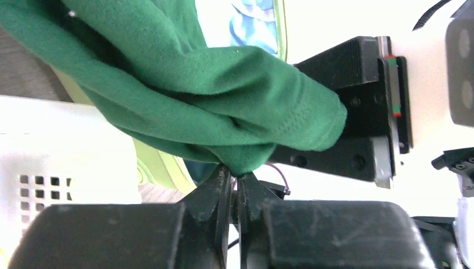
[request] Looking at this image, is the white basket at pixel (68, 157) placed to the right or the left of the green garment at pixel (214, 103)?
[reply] left
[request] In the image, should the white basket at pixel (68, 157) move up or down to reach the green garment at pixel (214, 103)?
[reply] up
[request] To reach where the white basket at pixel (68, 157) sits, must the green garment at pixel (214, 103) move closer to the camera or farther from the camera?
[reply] farther
